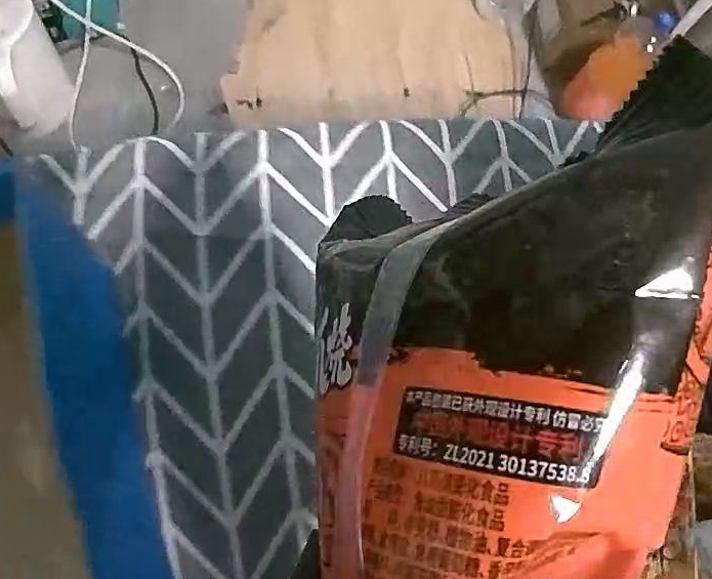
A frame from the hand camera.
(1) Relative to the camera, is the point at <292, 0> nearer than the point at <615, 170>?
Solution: No.
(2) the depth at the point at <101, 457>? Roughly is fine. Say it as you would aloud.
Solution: Sixteen centimetres.
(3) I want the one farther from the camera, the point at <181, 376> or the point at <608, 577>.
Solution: The point at <181, 376>.
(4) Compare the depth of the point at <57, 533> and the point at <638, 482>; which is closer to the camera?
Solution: The point at <638, 482>.
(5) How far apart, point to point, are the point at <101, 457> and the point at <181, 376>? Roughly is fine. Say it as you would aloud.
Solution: Eight centimetres.
